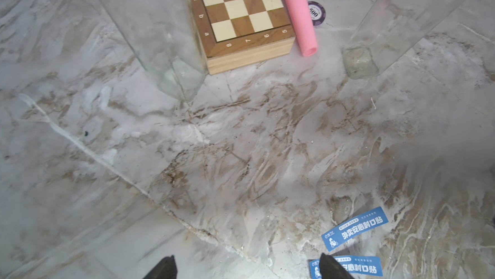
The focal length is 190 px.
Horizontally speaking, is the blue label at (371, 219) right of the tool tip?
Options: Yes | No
Yes
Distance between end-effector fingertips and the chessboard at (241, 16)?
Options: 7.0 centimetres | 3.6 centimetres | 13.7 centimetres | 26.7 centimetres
26.7 centimetres
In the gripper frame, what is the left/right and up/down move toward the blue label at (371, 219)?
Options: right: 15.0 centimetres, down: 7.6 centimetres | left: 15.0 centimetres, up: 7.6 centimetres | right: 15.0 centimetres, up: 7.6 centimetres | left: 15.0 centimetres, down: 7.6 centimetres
right: 15.0 centimetres, down: 7.6 centimetres
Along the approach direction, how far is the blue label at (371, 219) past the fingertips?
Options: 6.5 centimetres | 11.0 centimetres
11.0 centimetres
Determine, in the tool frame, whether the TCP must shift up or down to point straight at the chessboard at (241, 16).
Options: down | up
up
